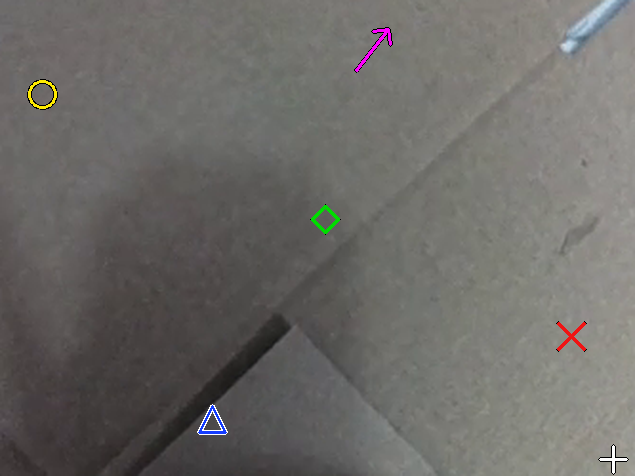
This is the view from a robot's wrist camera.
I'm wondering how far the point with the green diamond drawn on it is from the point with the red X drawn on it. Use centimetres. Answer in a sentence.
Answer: I get 4.9 cm.
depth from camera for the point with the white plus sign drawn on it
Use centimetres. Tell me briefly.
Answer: About 10.9 cm from the camera.
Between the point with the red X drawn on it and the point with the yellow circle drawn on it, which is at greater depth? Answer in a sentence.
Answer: My answer is the point with the red X drawn on it.
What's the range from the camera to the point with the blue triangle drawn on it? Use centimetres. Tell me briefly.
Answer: Looks like 9.1 cm.
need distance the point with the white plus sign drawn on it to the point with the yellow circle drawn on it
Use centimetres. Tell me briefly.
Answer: Best guess: 11.5 cm.
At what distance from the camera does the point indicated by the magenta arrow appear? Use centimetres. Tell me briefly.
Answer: Looks like 9.9 cm.
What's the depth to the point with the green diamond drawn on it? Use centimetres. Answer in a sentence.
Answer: The camera is 9.6 cm from the point with the green diamond drawn on it.
